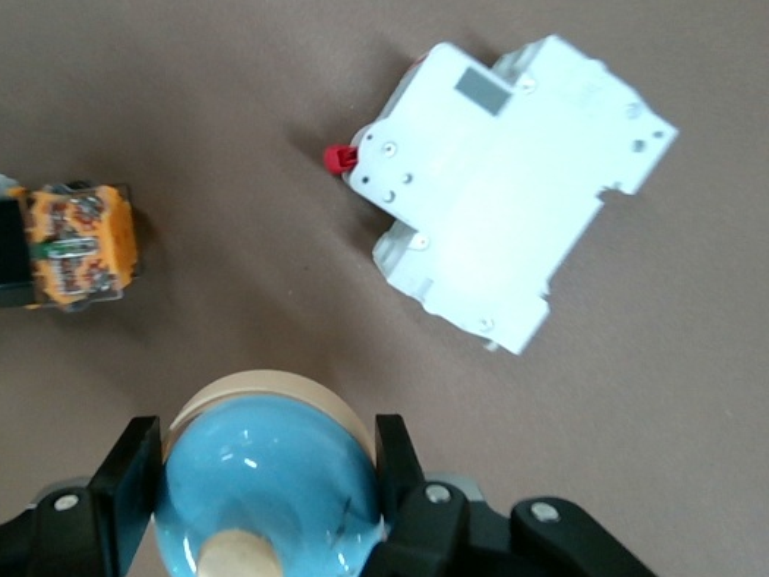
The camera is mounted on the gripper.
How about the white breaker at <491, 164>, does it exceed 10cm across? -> no
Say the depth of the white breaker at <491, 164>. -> around 148mm
